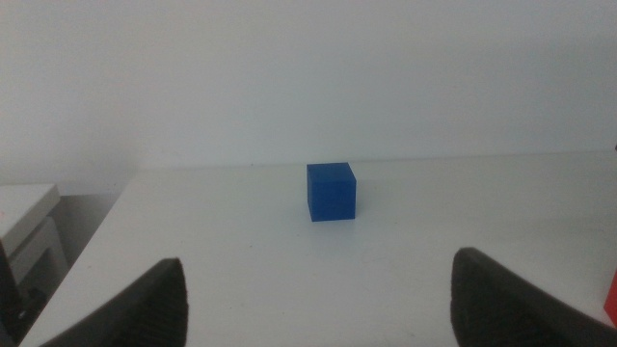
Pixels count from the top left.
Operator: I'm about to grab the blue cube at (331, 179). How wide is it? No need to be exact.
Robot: 5 cm
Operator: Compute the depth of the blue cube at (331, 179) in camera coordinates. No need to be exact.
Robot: 49 cm
